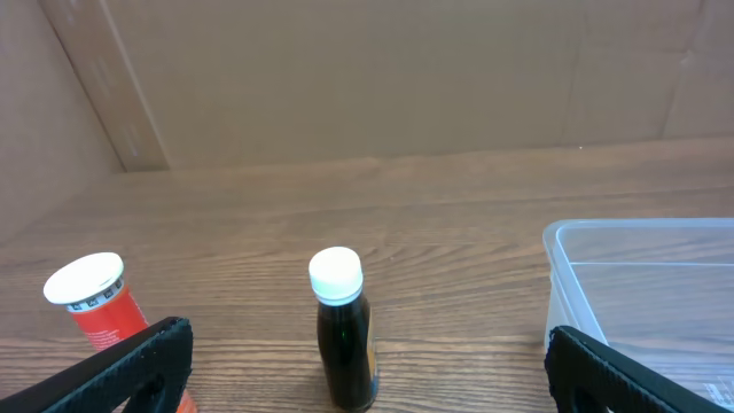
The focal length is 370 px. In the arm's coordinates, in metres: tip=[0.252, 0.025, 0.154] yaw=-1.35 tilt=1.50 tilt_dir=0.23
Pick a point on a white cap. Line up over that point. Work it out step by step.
White cap: pixel (85, 277)
Going straight down, the gripper lands: below the image
Gap right in the image ≈ -0.146 m
Gap up in the image ≈ 0.078 m
Image right, in the arm's axes = (cos(yaw), sin(yaw)) = (cos(-1.35), sin(-1.35)) = (0.219, -0.976)
Image up, in the arm's axes = (-sin(yaw), cos(yaw)) = (0.976, 0.219)
Move = gap right * image right + gap up * image up = -0.146 * (0.219, -0.976) + 0.078 * (0.976, 0.219) = (0.044, 0.160) m
New position = tip + move = (0.252, 0.025) + (0.044, 0.160) = (0.296, 0.185) m
Length of the move = sqrt(0.044^2 + 0.160^2) = 0.166 m
Lined up already (within 0.02 m)? 0.166 >= 0.02, so no
